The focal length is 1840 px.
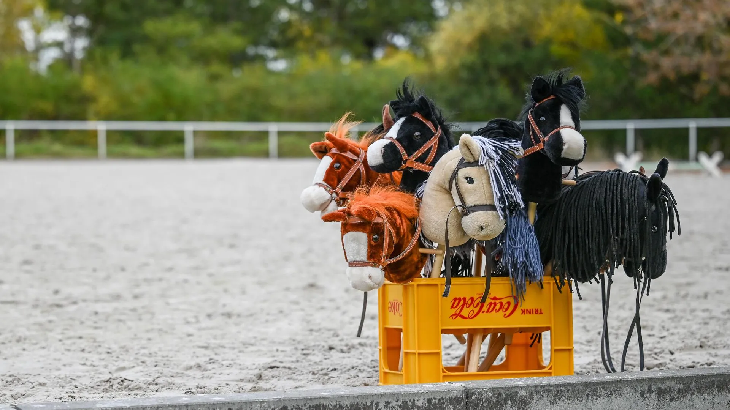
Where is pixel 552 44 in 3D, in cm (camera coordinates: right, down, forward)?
(535, -457, 5247)

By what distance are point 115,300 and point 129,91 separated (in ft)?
121

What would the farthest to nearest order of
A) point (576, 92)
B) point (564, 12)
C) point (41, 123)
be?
point (564, 12), point (41, 123), point (576, 92)

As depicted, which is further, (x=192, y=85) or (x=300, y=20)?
(x=300, y=20)

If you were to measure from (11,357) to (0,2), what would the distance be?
57.7 meters

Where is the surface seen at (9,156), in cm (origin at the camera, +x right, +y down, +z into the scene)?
(-720, -99, 3731)

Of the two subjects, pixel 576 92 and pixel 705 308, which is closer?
pixel 576 92

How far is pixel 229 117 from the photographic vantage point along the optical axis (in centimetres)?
5072

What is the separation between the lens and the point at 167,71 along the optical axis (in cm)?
5175

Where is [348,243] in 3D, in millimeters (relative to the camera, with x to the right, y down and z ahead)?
(-56, 133, 6340)

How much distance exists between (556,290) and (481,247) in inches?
13.2

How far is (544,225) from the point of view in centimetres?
702

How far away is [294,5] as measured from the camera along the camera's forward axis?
230ft

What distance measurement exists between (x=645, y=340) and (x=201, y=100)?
40.3m

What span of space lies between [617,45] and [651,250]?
4223 cm

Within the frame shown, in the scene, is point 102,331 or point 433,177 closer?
point 433,177

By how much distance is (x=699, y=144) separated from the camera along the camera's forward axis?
38.8 metres

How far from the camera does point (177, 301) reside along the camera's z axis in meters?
12.5

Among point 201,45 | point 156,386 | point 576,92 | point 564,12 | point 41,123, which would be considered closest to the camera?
point 576,92

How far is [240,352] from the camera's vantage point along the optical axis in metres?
9.48

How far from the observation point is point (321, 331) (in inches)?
419

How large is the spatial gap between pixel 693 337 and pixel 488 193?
143 inches

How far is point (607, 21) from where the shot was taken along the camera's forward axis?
47.4 meters
